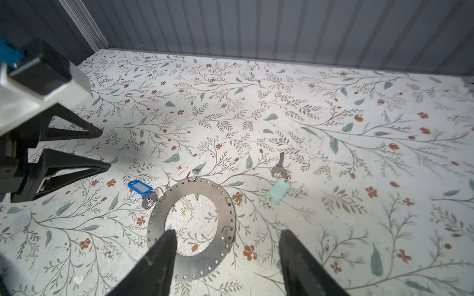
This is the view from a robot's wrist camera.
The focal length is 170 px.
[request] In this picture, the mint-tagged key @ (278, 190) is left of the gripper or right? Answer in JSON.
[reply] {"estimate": "right"}
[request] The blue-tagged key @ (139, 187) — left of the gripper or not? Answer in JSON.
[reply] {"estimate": true}
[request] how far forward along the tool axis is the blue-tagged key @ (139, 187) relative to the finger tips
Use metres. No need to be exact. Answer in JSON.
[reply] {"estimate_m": 0.18}
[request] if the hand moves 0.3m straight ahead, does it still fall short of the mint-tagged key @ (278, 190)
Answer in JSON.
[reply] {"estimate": false}
